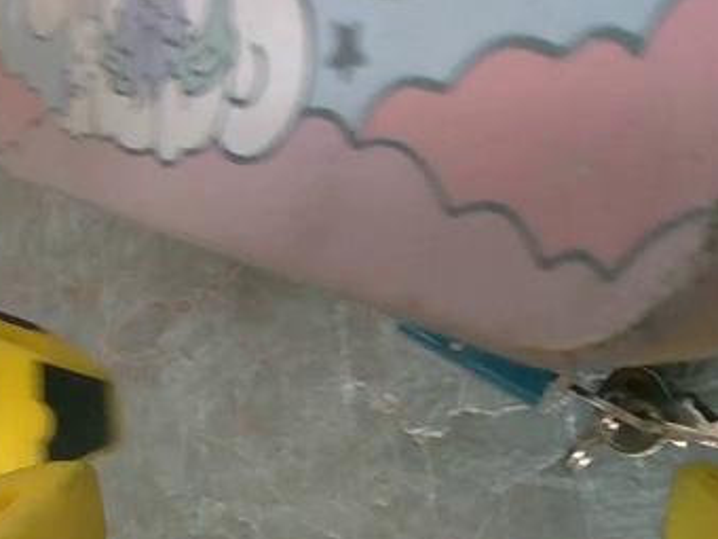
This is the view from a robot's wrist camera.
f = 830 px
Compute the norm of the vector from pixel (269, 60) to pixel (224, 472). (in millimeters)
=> They're about 177 mm apart.
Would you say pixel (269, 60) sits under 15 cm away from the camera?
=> Yes.
